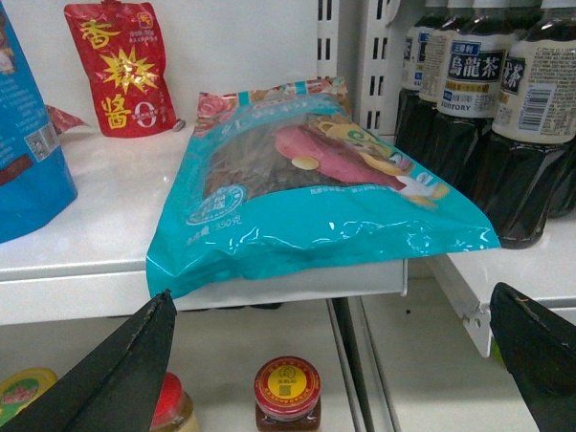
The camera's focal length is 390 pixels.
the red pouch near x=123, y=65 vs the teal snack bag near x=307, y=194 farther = The red pouch
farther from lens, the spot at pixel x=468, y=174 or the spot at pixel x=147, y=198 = The spot at pixel x=468, y=174
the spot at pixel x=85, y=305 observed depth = 25.2 cm
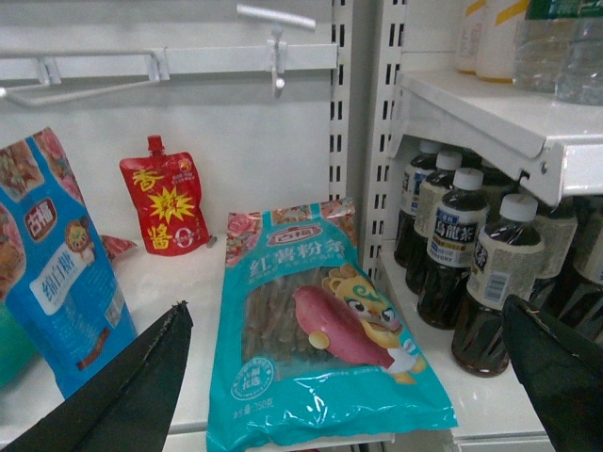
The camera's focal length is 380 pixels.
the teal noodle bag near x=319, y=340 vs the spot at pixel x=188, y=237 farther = The spot at pixel x=188, y=237
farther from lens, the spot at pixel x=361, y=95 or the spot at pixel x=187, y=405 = The spot at pixel x=361, y=95
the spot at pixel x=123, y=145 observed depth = 53.3 cm
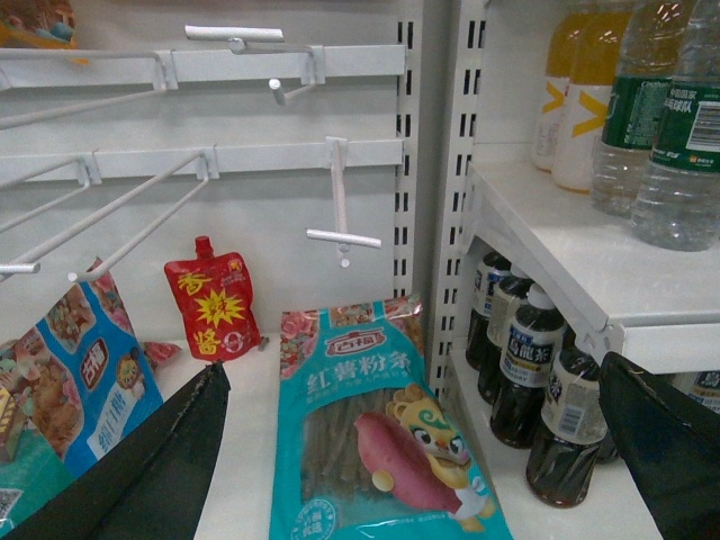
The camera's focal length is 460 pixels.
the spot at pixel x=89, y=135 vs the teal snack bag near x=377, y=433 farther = The spot at pixel x=89, y=135
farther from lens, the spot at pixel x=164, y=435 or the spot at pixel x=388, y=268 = The spot at pixel x=388, y=268
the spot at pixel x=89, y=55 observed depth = 42.7 cm
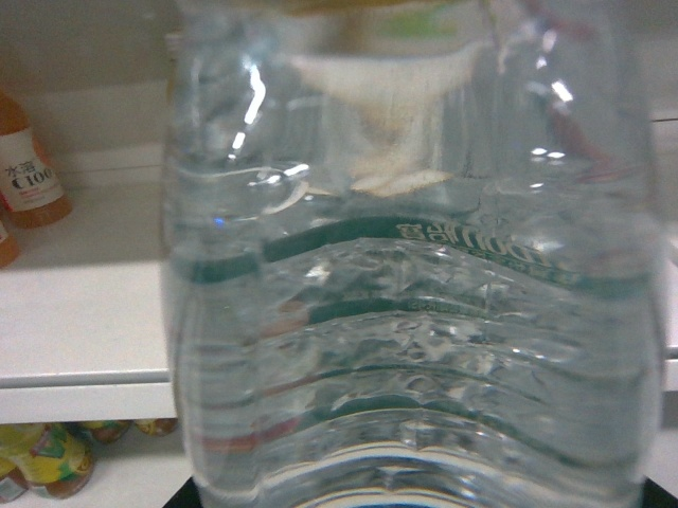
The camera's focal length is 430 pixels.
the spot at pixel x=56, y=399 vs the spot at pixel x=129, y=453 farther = The spot at pixel x=129, y=453
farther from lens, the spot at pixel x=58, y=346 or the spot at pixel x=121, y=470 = The spot at pixel x=121, y=470
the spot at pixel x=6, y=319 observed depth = 36.3 cm
